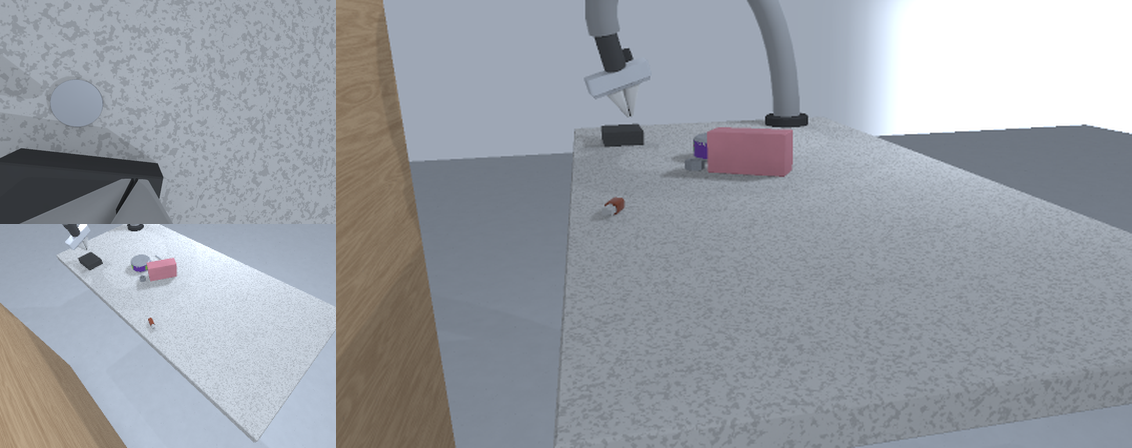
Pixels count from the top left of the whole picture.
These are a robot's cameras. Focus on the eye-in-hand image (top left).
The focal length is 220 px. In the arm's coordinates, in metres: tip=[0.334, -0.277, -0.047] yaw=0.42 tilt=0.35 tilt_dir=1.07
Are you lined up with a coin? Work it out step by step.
Coin: pixel (76, 102)
Spot straight below the gripper: (133, 157)
Error right in the image ≈ -0.030 m
Error up in the image ≈ 0.031 m
Image right, in the arm's axes = (cos(yaw), sin(yaw)) = (cos(0.42), sin(0.42)) = (0.913, 0.408)
Image up, in the arm's axes = (-sin(yaw), cos(yaw)) = (-0.408, 0.913)
Move = error right · image right + error up · image up = -0.030 · (0.913, 0.408) + 0.031 · (-0.408, 0.913) = (-0.040, 0.016) m
Target = tip + move = (0.334, -0.277) + (-0.040, 0.016) = (0.294, -0.261) m
Length of the move = √((-0.040)² + 0.016²) = 0.043 m
Lined up (within 0.02 m)? 0.043 ≥ 0.02, so no
